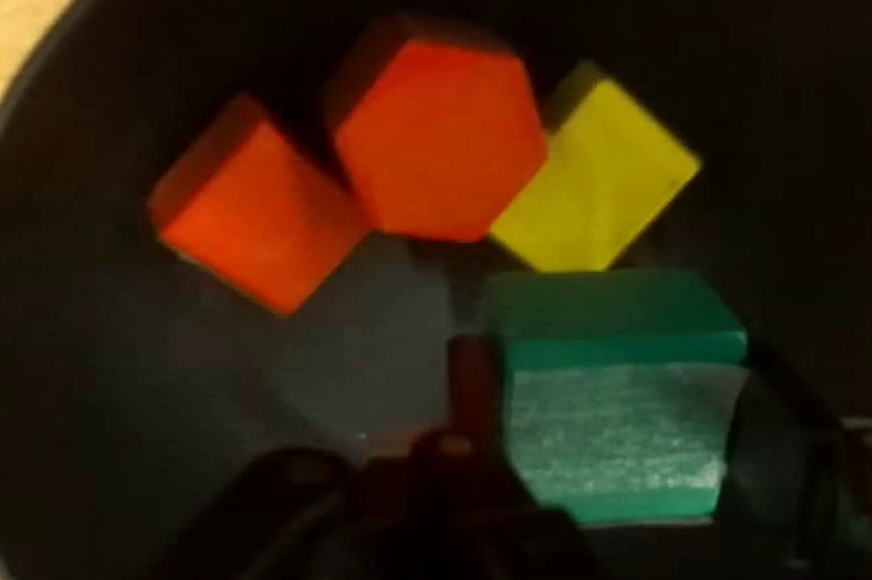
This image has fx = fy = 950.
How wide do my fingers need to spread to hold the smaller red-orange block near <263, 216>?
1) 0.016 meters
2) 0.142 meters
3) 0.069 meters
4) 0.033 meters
4) 0.033 meters
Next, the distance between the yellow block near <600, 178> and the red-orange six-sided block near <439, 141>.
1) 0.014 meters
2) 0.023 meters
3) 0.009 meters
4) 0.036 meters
4) 0.036 meters
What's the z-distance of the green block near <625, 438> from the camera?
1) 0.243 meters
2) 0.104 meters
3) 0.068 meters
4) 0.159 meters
4) 0.159 meters
